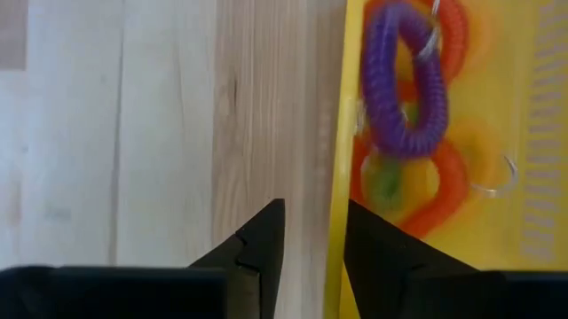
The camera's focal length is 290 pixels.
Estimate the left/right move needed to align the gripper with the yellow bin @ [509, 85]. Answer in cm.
Right by 10.4cm
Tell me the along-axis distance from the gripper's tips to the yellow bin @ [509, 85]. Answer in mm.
Around 55mm
